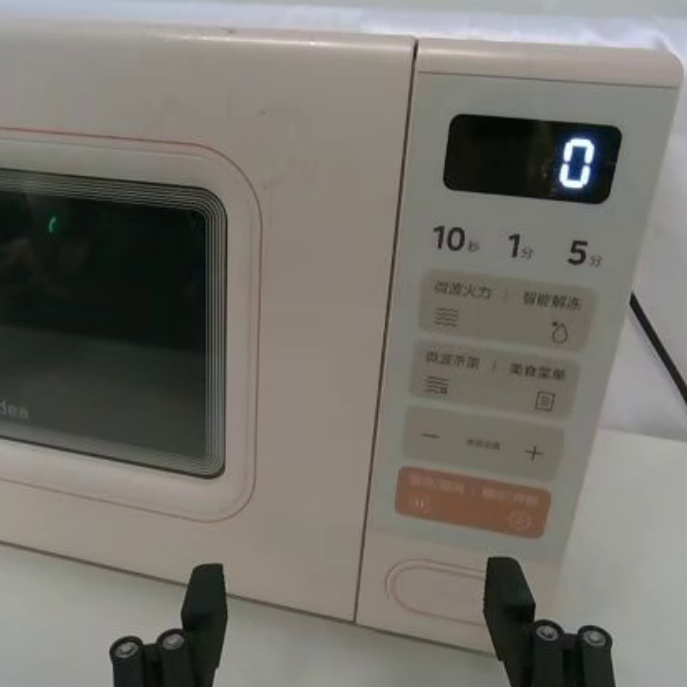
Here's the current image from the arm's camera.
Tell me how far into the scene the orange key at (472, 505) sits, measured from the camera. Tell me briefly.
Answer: The estimated depth of the orange key at (472, 505) from the camera is 26.2 centimetres.
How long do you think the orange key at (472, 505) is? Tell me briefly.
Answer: The overall length of the orange key at (472, 505) works out to 5.9 centimetres.
